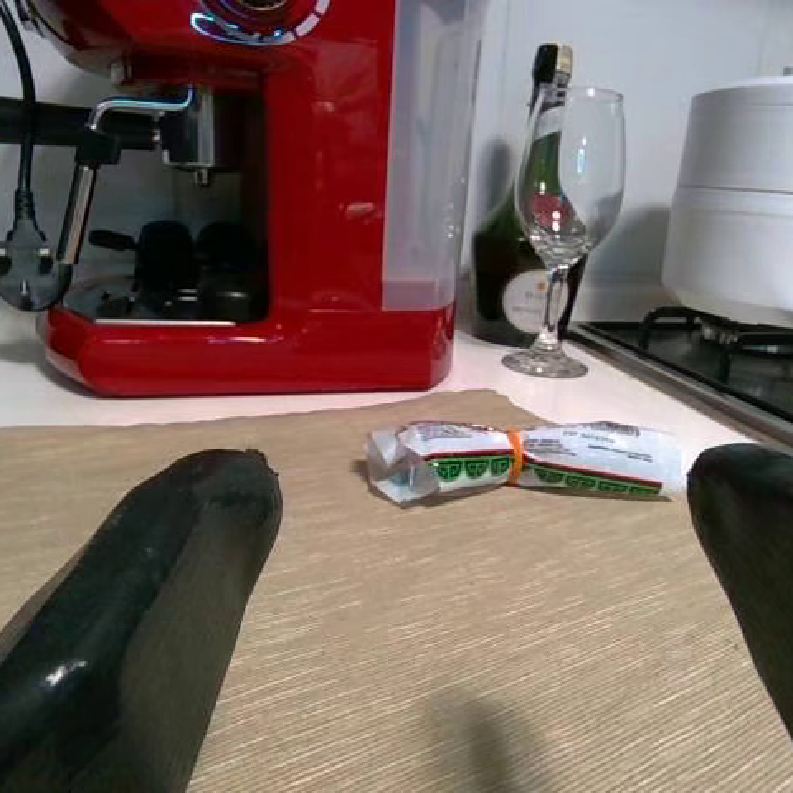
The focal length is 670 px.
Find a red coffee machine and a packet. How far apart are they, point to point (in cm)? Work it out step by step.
Red coffee machine: pixel (334, 103), depth ~ 36.2 cm
Packet: pixel (418, 461), depth ~ 27.1 cm
Difference across the image ~ 19.4 cm
Depth difference = 36.2 - 27.1 = 9.1 cm
Distance = sqrt(difference across the image**2 + depth difference**2) = sqrt(19.4**2 + 9.1**2) = 21.4 cm
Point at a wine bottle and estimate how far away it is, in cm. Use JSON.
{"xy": [506, 265], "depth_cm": 54.9}
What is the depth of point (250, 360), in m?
0.390
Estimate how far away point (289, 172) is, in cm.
36.9
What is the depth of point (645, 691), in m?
0.185
